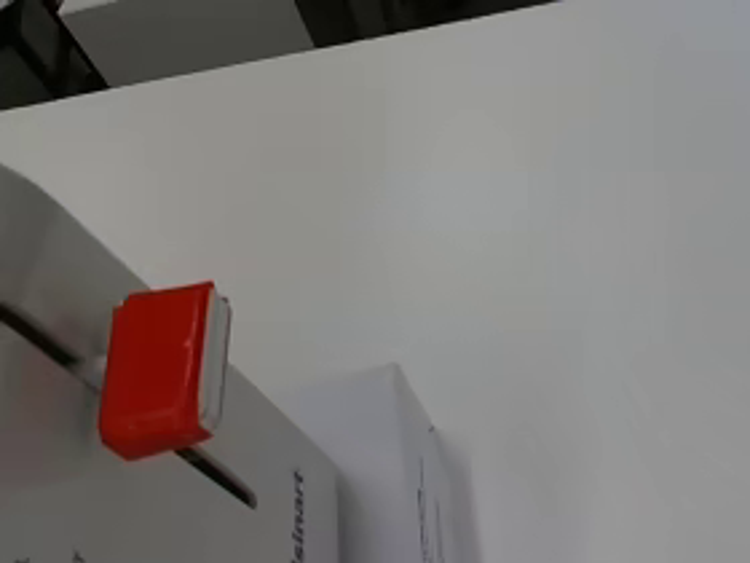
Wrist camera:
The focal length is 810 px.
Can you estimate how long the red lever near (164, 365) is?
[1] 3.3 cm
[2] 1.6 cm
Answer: [1]
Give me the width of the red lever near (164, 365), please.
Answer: 2.1 cm
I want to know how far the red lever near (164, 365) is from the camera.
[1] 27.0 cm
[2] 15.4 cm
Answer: [2]
